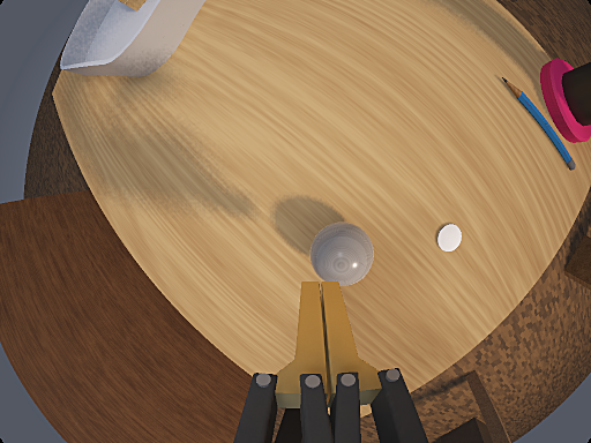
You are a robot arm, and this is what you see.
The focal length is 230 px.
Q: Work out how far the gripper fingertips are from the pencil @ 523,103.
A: About 23.3 cm.
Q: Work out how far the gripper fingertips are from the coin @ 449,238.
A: About 11.6 cm.
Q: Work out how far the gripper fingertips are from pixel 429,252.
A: About 10.3 cm.
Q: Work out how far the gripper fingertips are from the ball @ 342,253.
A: About 2.9 cm.
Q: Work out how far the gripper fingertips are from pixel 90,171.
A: About 33.7 cm.
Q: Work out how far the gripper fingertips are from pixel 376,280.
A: About 7.8 cm.
